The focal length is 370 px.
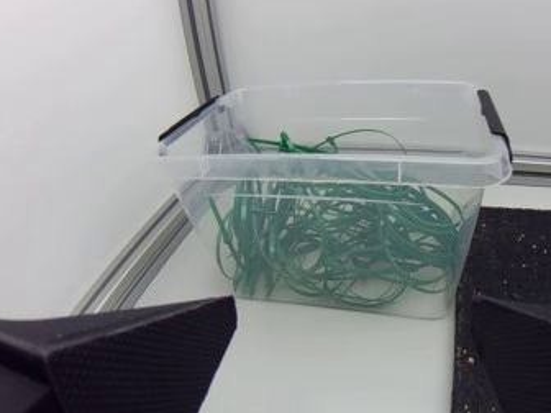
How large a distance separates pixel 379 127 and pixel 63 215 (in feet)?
1.19

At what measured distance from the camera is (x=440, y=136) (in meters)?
0.36

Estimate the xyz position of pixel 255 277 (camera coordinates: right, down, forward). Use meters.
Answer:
(-0.021, 0.069, 0.359)

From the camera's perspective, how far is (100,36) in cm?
38.1

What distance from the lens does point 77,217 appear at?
0.39 metres

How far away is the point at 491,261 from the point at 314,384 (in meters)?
0.22

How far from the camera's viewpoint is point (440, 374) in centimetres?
25.9

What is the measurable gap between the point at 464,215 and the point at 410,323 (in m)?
0.13

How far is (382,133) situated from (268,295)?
0.21 meters

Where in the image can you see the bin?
(335,92)

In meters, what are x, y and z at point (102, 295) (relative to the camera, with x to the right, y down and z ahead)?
(-0.200, 0.098, 0.382)

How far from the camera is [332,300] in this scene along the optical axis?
1.113 ft

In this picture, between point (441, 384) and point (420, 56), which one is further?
point (420, 56)

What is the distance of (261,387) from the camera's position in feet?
0.96

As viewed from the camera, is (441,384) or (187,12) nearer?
(441,384)

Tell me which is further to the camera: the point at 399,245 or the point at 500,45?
the point at 500,45

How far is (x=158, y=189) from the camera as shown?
1.678 ft

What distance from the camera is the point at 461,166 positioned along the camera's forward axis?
0.20 meters
